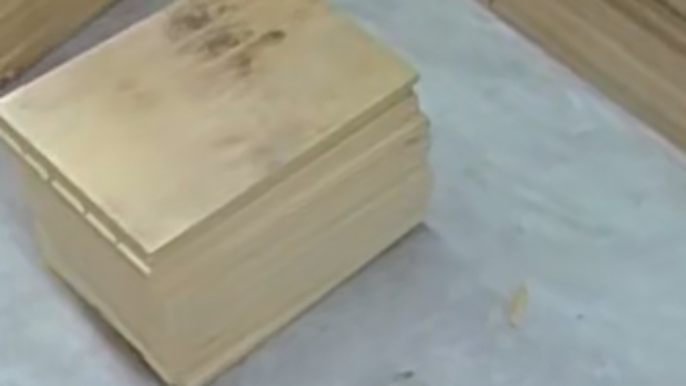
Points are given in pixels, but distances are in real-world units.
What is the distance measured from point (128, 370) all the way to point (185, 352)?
0.081 feet

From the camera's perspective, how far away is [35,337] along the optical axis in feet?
1.369

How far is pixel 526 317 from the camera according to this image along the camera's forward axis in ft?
1.432

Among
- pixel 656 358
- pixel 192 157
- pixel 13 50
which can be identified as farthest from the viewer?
pixel 13 50

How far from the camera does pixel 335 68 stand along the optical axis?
0.407 metres

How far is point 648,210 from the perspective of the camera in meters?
0.475

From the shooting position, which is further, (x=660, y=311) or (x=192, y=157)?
(x=660, y=311)

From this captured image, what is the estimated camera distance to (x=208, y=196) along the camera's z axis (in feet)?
1.216

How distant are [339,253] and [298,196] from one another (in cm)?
4.2

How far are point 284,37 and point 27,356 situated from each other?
0.423ft

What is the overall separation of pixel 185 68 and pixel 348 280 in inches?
3.70

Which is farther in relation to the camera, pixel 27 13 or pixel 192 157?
pixel 27 13

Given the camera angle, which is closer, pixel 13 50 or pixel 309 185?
pixel 309 185

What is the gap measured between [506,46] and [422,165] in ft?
0.421

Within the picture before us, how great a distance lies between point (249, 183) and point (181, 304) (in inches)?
1.57

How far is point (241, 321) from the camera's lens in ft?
1.332

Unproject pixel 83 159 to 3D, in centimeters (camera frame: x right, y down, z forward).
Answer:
(-7.4, -1.0, 37.3)

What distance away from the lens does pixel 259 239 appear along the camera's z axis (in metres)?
0.388

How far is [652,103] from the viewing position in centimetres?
50.4

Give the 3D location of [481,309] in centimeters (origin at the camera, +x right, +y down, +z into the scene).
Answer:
(4.6, 3.9, 43.7)

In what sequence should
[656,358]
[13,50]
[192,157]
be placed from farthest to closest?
[13,50]
[656,358]
[192,157]

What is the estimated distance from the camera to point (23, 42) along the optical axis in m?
0.490

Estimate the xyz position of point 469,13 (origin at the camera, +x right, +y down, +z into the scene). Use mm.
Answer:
(53, -75, 549)
